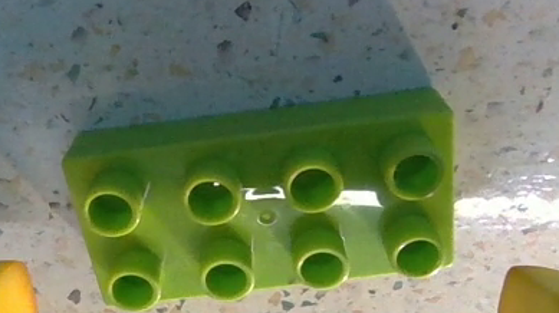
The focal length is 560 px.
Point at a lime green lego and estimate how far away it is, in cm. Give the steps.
Pixel: (262, 203)
Edge pixels: (81, 227), (453, 178)
Apparent size = sqrt((453 - 81)**2 + (227 - 178)**2) = 375 px
Physical size ~ 6.2 cm
Depth = focal length * physical size / apparent size = 560 * 6.2 / 375 = 9.3 cm
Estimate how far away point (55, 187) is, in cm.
10.2
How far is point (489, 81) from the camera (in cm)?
9.6
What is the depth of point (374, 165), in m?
0.092
